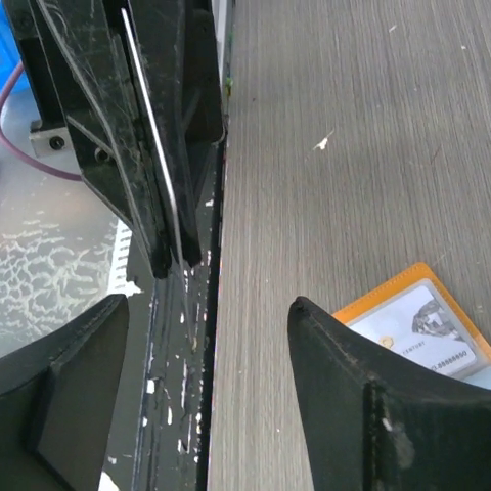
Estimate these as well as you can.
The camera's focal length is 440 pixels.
- the pale VIP card at (x=412, y=326) distance from fingertips: 19 cm
